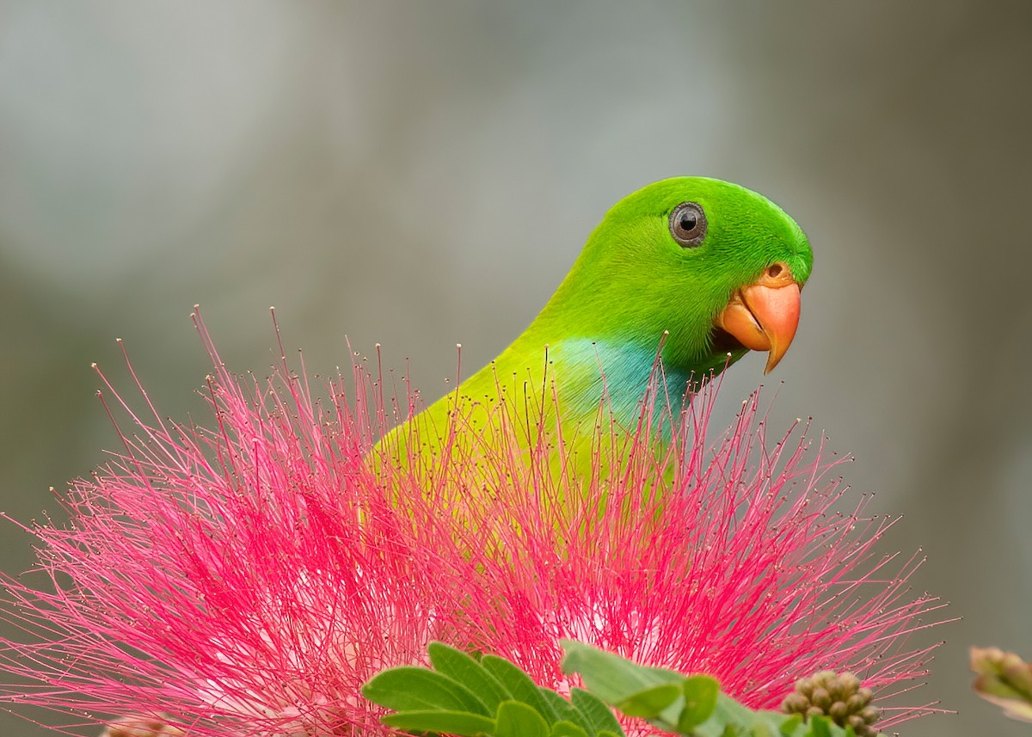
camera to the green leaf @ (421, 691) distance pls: Roughly 15.6 centimeters.
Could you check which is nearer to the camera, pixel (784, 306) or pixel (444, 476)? Pixel (444, 476).
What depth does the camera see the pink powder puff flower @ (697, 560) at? Roughly 18.0 centimeters.
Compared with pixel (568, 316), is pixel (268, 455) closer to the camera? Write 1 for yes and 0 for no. 1
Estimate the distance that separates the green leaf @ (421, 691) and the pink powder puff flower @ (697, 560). Roughly 4.0 centimeters.
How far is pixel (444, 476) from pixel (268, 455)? Roughly 2.1 centimeters.
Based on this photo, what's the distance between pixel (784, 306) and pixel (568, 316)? Roughly 3.5 centimeters.
